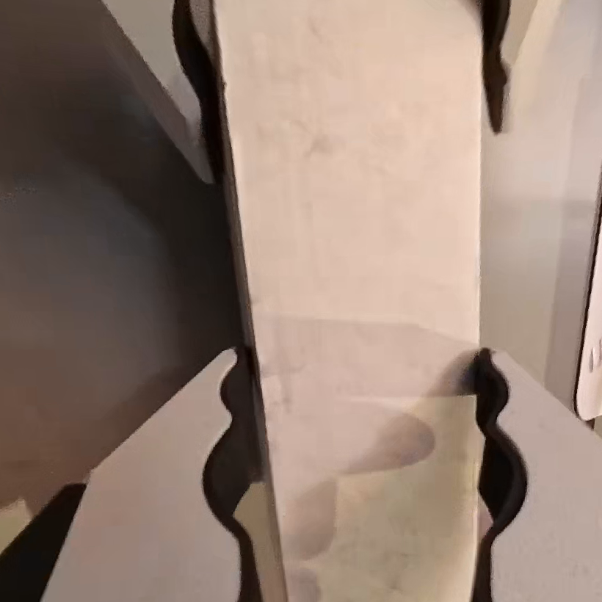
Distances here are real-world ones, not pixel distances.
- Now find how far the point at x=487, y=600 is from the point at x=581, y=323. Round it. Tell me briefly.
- Around 44 cm.
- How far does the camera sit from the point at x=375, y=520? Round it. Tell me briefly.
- About 14 cm.
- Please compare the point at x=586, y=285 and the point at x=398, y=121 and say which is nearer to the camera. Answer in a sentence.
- The point at x=398, y=121 is in front.
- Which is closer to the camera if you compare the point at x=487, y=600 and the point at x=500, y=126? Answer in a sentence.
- Pretty sure it's the point at x=487, y=600.
